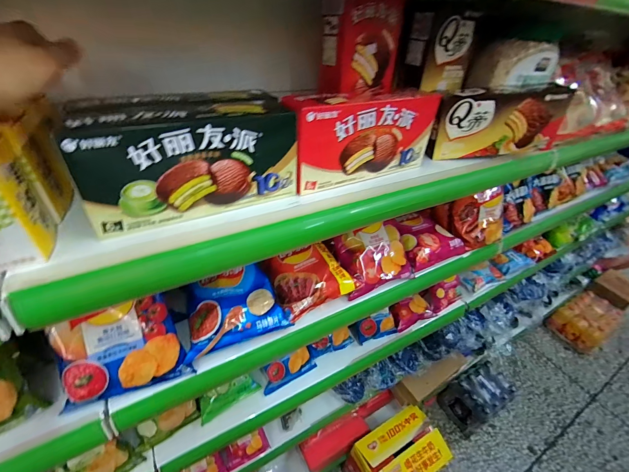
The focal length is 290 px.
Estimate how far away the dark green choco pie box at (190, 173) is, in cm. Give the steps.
Endpoints: (60, 154), (297, 140)
Real size ≈ 28.5 cm
Apparent size = √((297 - 60)² + (154 - 140)²) = 237 px
Distance = focal length · real size / apparent size = 290 · 28.5 / 237 = 34.9 cm
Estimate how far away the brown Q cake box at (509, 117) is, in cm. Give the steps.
Endpoints: (436, 121), (565, 113)
Real size ≈ 23.7 cm
Apparent size = √((565 - 436)² + (121 - 113)²) = 129 px
Distance = focal length · real size / apparent size = 290 · 23.7 / 129 = 53.3 cm
